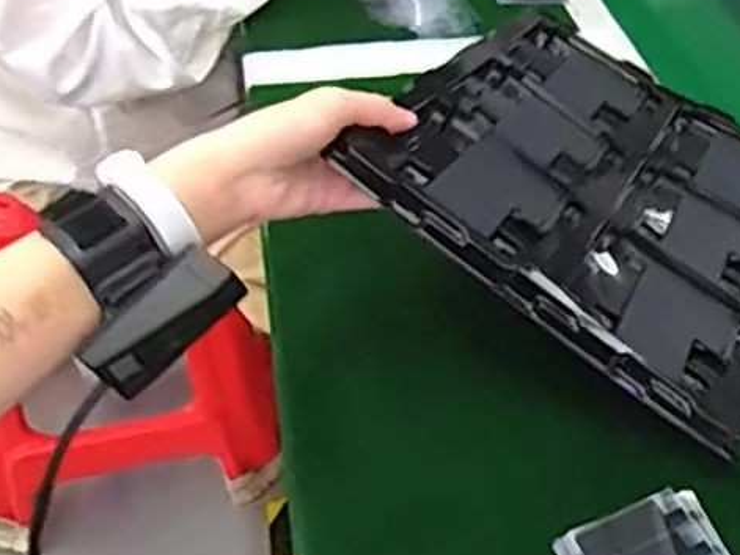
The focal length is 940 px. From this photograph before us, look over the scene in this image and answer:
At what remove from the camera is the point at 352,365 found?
22.63 inches

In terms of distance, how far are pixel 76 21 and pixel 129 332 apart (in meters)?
0.43

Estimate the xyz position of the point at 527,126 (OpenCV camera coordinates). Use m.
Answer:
(0.107, -0.102, 0.628)

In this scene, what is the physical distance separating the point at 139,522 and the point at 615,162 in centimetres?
94.8

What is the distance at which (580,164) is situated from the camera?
0.62m

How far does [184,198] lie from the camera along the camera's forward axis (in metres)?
0.51

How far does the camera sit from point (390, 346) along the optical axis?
580 millimetres

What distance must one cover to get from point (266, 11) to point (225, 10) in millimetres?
38

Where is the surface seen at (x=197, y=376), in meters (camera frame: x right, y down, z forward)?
(-0.195, 0.116, 1.228)

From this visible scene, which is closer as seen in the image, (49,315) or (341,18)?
(49,315)

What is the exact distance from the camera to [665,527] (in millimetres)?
474

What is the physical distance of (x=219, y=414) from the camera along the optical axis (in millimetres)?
1266

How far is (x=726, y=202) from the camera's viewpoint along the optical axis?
2.123 feet

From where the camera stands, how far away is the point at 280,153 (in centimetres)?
50.7

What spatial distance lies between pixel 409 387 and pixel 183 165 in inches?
6.91

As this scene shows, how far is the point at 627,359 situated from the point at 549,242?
0.276 ft

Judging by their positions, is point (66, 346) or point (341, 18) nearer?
point (66, 346)

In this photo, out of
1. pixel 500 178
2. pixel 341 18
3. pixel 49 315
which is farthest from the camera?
pixel 341 18

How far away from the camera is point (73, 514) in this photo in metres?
1.36

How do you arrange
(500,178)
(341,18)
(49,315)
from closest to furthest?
(49,315) → (500,178) → (341,18)

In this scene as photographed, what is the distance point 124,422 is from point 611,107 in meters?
0.77

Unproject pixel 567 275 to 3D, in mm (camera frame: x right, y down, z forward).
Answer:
(113, 0, 528)
